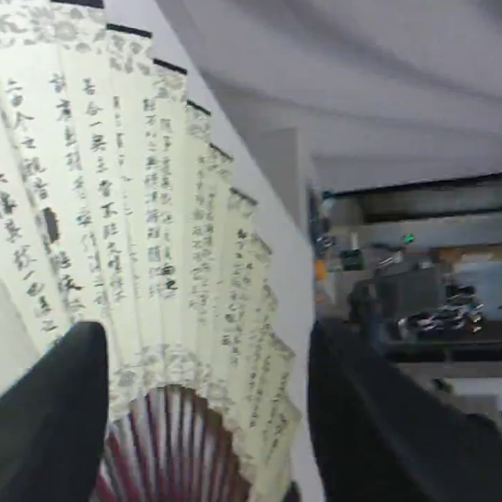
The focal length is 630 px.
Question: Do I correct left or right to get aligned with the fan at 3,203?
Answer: left

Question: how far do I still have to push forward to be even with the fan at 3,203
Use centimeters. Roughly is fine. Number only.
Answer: 11

